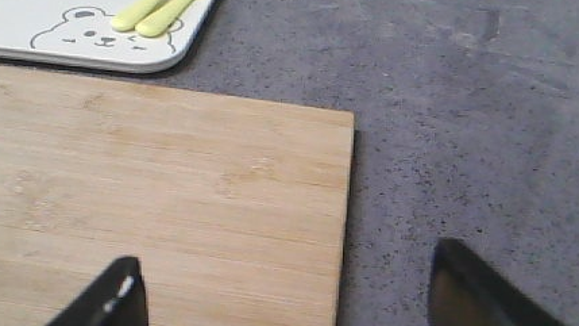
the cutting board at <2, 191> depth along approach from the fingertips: 221mm
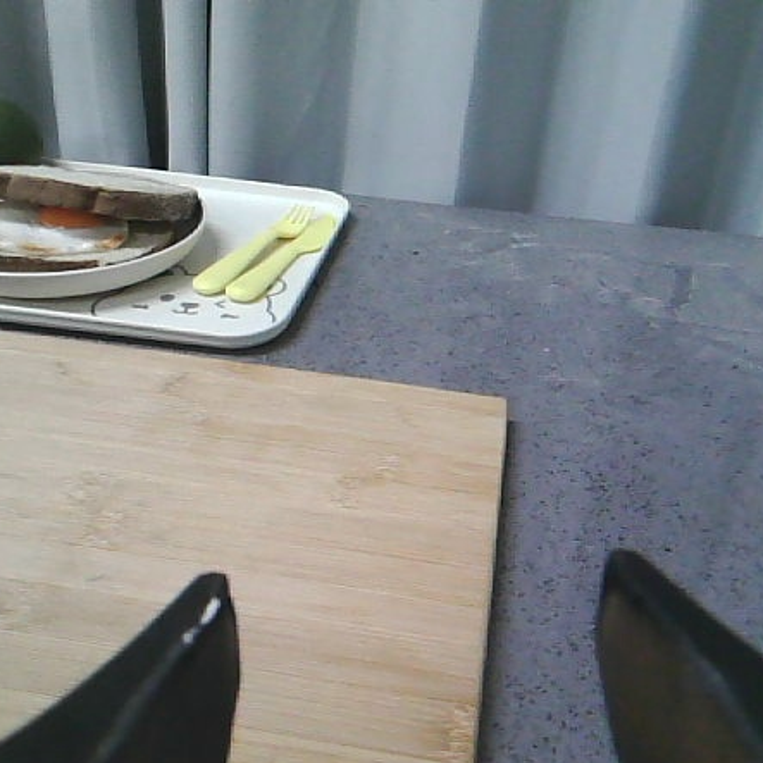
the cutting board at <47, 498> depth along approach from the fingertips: 221mm
